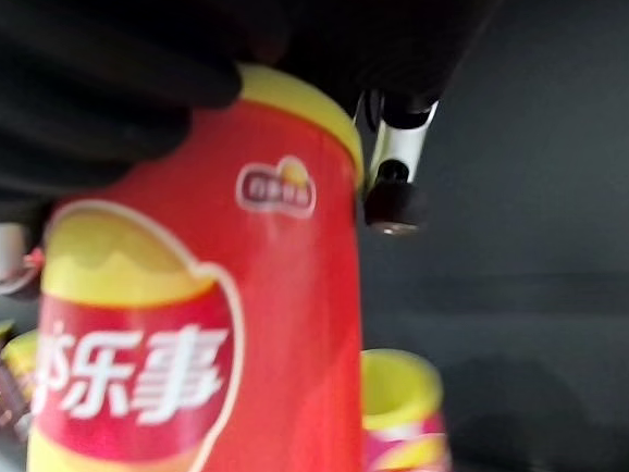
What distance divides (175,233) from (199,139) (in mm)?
17

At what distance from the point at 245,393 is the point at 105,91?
52 millimetres

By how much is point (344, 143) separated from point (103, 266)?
0.055m

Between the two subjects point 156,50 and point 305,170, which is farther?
point 305,170

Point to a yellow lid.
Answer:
[304, 101]

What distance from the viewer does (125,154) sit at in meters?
0.055

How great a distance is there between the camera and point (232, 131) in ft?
0.210

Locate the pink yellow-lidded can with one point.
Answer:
(403, 446)

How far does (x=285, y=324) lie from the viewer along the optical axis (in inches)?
2.47

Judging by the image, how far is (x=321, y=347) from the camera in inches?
2.58

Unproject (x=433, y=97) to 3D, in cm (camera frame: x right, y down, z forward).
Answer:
(2.7, -3.2, 8.3)

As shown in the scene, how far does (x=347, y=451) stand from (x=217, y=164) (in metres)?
0.061

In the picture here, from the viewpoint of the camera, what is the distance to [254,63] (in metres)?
0.065

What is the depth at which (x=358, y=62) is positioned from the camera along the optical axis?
71 mm

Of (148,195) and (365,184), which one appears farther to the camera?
(365,184)

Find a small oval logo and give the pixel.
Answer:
(276, 186)

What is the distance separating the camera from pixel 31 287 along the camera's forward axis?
77 millimetres

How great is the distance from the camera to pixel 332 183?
0.075 m

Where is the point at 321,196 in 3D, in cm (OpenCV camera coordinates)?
(0.1, -0.8, 7.2)
